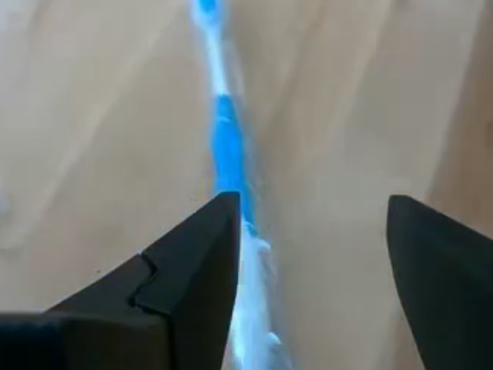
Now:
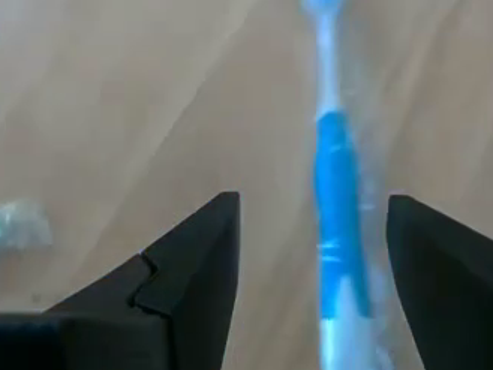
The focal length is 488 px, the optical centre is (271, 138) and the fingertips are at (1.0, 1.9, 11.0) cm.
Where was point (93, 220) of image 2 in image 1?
[40, 192]
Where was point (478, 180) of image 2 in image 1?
[343, 135]
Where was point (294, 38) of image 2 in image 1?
[191, 50]
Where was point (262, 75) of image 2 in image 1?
[168, 79]
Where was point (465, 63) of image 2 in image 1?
[326, 56]
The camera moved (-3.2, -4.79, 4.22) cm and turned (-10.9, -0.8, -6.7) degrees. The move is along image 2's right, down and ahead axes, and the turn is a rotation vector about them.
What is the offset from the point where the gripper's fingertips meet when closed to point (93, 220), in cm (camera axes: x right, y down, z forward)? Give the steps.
Match in image 1: (40, 192)
Lens distortion: small
With the camera's turn undone = (40, 192) rotated by (10.9, 0.8, 6.7) degrees = (48, 72)
Disparity in y = 72 - 220 = -148 px
Pixels from centre = 72 - 138 = -66 px
Depth = (focal length × move down - pixels from centre × move ahead) / disparity = (488 × (-4.79) - (-66) × 4.22) / (-148) = (-2337.52 - (-278.52)) / (-148) = -2059 / (-148) = 13.9 cm
Right of the camera = (x - centre x) × depth / focal length = (93 - 271) × 13.9 / 488 = -5.1 cm
Down from the camera = (y - centre y) × depth / focal length = (220 - 138) × 13.9 / 488 = 2.3 cm
Offset = (right, down, depth) - fingertips = (-5.1, 2.3, 13.9) - (1.0, 1.9, 11.0) = (-6.1, 0.4, 2.9) cm
If I closed now, would that point be between the fingertips? no
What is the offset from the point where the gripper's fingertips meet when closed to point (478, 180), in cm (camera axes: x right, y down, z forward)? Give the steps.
Match in image 1: (343, 135)
Lens distortion: small
With the camera's turn undone = (343, 135) rotated by (10.9, 0.8, 6.7) degrees = (357, 50)
Disparity in y = 50 - 180 = -130 px
Pixels from centre = 50 - 138 = -88 px
Depth = (focal length × move down - pixels from centre × move ahead) / disparity = (488 × (-4.79) - (-88) × 4.22) / (-130) = (-2337.52 - (-371.36)) / (-130) = -1966.16 / (-130) = 15.1 cm
Right of the camera = (x - centre x) × depth / focal length = (478 - 271) × 15.1 / 488 = 6.4 cm
Down from the camera = (y - centre y) × depth / focal length = (180 - 138) × 15.1 / 488 = 1.3 cm
Offset = (right, down, depth) - fingertips = (6.4, 1.3, 15.1) - (1.0, 1.9, 11.0) = (5.4, -0.6, 4.1) cm
If I closed now, would that point be between the fingertips? no
